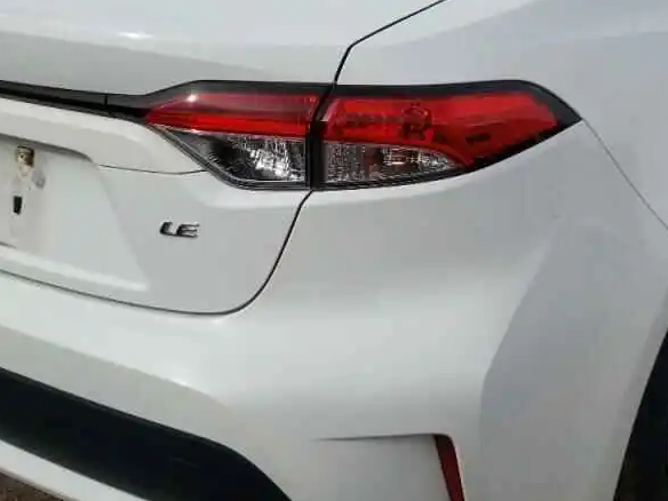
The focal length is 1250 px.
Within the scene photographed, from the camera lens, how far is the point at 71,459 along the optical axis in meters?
2.19

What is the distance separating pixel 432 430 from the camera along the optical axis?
196cm

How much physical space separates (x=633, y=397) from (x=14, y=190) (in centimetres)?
116

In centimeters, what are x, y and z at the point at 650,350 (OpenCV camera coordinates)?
(57, 18, 225)

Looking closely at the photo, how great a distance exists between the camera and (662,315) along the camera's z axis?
2.26 meters

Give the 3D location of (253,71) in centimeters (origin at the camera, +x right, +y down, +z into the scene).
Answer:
(-12, -27, 190)

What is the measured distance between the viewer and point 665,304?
226 centimetres

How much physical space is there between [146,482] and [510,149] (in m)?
0.81

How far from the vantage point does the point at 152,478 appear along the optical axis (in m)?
2.08

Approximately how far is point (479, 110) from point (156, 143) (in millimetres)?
512

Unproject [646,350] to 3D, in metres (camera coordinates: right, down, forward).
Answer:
(0.57, 0.18, 2.24)

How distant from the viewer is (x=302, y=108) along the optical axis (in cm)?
189

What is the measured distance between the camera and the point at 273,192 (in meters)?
1.93

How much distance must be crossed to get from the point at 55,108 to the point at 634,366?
1105 millimetres

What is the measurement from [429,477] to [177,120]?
2.29ft

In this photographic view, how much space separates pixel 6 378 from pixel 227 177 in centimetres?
59

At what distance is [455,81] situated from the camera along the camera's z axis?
1932mm

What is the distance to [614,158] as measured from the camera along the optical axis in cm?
214
